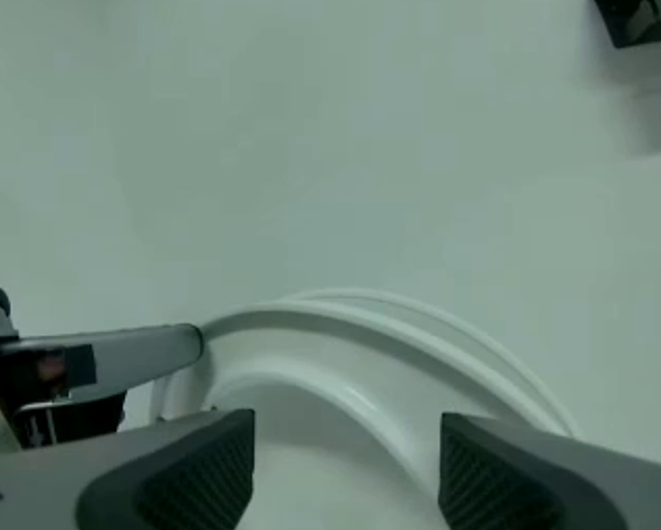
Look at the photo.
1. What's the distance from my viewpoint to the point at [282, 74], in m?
Approx. 0.482 meters.
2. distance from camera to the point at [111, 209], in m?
Approx. 0.751 meters.
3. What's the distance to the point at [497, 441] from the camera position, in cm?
Approx. 6.5 centimeters.
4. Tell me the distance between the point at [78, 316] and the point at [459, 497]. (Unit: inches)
Approx. 33.0 inches.
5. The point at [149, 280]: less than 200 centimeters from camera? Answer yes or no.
Yes.
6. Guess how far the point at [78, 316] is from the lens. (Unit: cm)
Approx. 62.9 centimeters.
